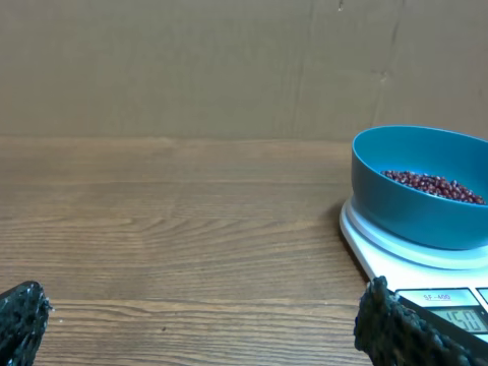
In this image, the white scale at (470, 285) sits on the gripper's right.
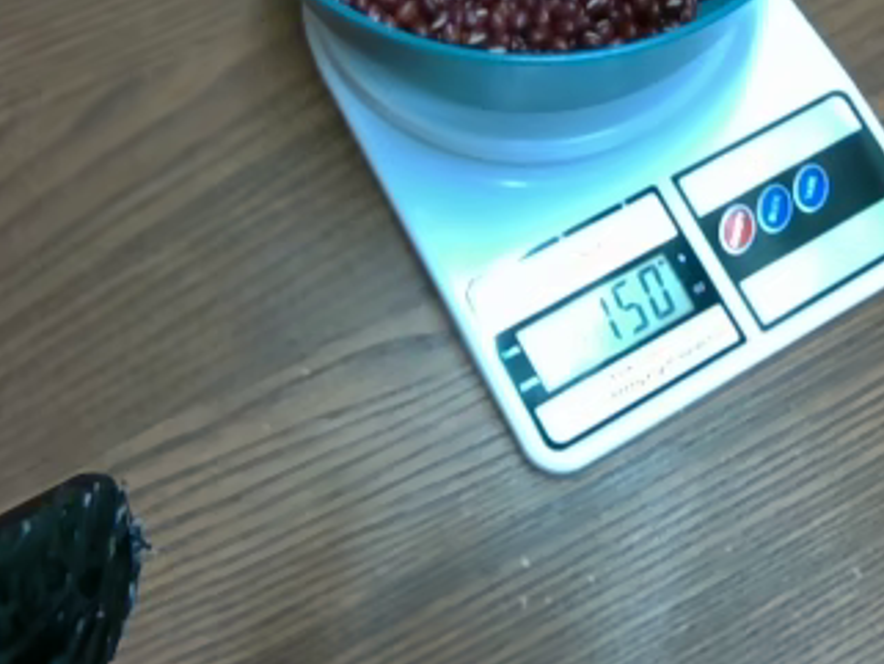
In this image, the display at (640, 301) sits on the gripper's right.
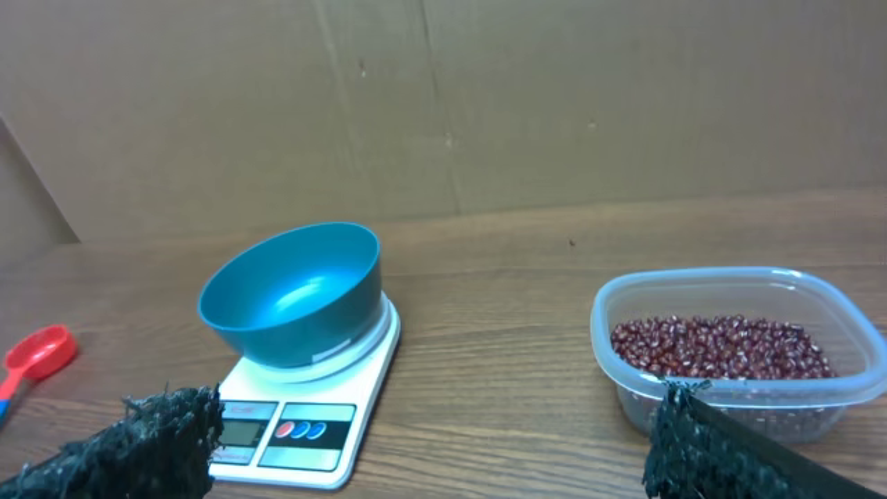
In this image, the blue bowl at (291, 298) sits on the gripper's left.
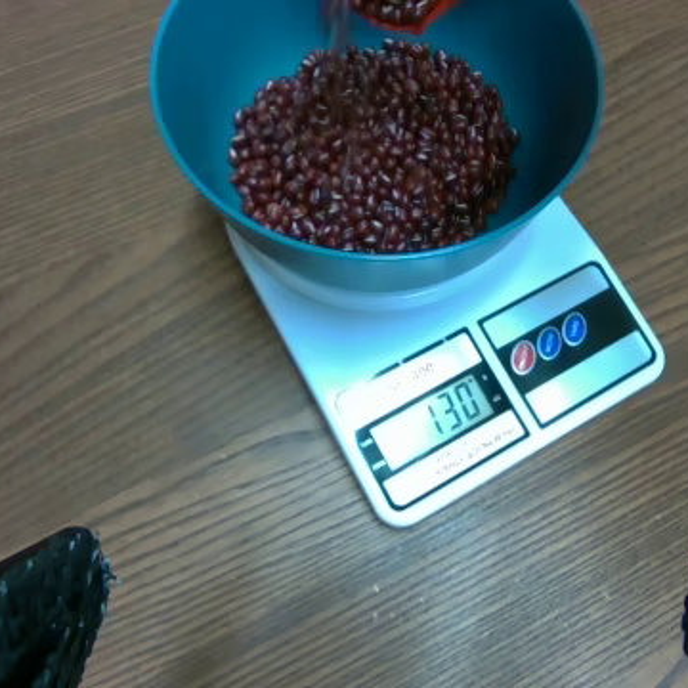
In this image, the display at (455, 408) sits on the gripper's right.
